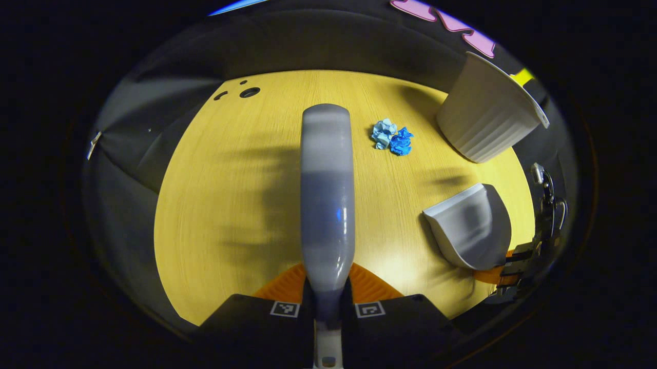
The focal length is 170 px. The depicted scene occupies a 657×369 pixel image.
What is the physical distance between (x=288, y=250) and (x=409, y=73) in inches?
22.67

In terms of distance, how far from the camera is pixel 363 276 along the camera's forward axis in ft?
0.332

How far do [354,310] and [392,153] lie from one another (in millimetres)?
256

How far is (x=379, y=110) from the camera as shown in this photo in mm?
299

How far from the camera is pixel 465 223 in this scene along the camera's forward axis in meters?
0.205

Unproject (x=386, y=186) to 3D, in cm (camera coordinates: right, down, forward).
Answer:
(8.6, -0.1, 23.1)

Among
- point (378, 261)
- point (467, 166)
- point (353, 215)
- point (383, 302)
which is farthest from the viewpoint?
point (467, 166)

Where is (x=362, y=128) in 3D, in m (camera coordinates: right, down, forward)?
(0.062, -0.121, 0.274)

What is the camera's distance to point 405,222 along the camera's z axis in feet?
0.687

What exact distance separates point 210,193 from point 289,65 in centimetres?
43.6

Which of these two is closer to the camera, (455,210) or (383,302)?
(383,302)

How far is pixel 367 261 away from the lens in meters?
0.187

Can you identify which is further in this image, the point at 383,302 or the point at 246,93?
the point at 246,93

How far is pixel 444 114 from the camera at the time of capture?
10.13 inches

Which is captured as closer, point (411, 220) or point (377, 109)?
point (411, 220)

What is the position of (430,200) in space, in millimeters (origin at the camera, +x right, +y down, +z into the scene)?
(164, 24, 224)

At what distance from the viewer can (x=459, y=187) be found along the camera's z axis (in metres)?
0.237

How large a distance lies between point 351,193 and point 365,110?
270mm

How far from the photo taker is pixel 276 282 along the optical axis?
0.092 meters

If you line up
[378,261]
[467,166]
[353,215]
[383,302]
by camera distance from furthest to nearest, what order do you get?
1. [467,166]
2. [378,261]
3. [353,215]
4. [383,302]

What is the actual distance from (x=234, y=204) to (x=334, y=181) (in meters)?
0.176

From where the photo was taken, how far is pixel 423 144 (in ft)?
0.883

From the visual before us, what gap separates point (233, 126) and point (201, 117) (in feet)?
0.483
